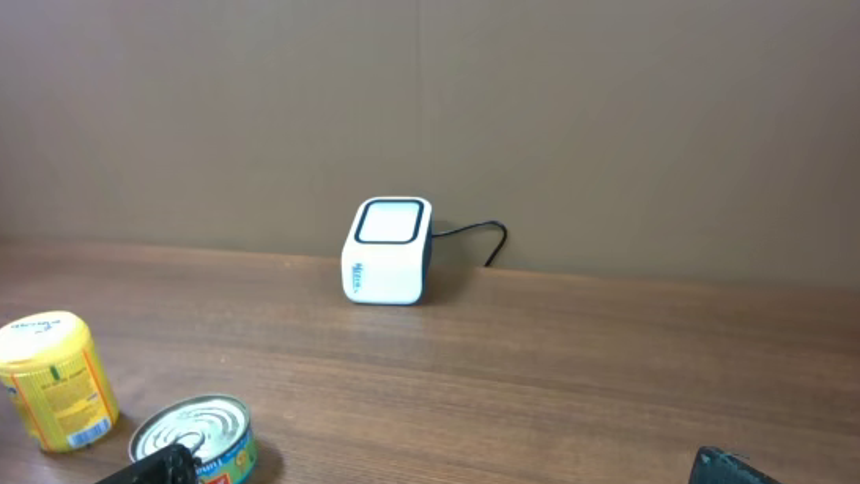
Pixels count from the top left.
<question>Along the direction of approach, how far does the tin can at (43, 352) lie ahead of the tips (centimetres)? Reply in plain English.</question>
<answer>Along the gripper's pointing direction, the tin can at (43, 352) lies ahead of the fingertips by 21 centimeters.</answer>
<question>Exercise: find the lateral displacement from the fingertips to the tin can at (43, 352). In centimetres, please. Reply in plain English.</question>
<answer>The lateral shift required before the jaws line up with the tin can at (43, 352) is 27 centimeters to the left.</answer>
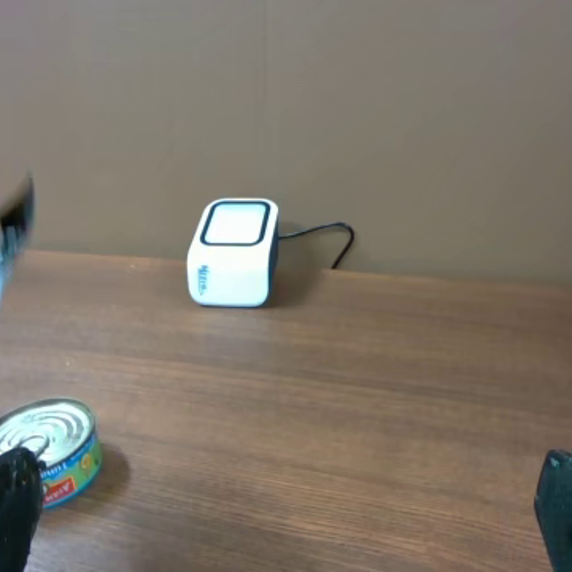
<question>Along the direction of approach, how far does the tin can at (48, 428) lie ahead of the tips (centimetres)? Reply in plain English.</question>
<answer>Along the gripper's pointing direction, the tin can at (48, 428) lies ahead of the fingertips by 20 centimeters.</answer>
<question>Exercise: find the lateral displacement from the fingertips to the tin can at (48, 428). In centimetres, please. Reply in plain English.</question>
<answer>The lateral shift required before the jaws line up with the tin can at (48, 428) is 16 centimeters to the left.</answer>
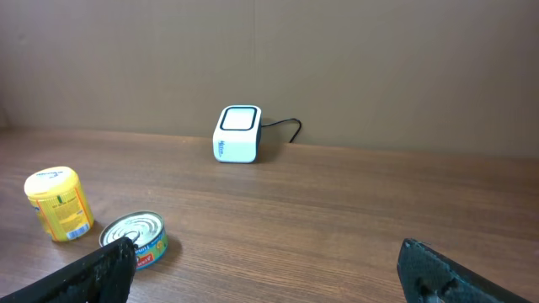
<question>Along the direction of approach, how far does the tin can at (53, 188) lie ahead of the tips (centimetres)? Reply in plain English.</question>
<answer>Along the gripper's pointing direction, the tin can at (53, 188) lies ahead of the fingertips by 21 centimeters.</answer>
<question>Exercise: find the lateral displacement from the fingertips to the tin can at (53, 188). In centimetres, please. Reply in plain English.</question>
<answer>The lateral shift required before the jaws line up with the tin can at (53, 188) is 27 centimeters to the left.</answer>
